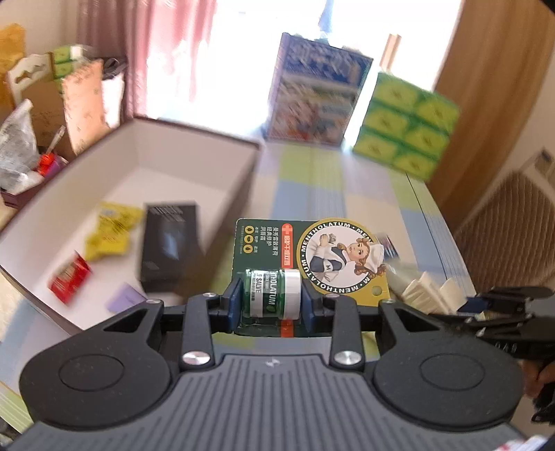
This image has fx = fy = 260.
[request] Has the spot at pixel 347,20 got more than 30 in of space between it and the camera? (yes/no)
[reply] Yes
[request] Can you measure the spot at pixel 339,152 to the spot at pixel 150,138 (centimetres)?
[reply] 47.4 cm
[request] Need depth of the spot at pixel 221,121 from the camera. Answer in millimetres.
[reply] 652 mm
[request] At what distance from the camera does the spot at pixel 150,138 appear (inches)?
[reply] 15.9 in
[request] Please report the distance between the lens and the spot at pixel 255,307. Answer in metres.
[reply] 0.130 m
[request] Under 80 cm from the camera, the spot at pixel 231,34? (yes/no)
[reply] No
